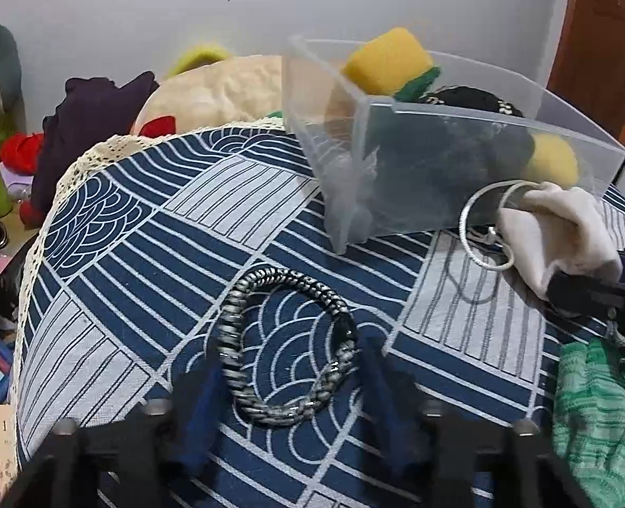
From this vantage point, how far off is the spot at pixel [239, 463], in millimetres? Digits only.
93
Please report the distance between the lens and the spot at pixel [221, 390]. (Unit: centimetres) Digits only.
9.9
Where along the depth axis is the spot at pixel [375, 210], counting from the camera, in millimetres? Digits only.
147
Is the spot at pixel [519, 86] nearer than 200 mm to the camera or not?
no
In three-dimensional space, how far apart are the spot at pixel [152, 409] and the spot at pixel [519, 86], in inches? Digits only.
15.4
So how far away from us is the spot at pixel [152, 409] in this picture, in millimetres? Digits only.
73
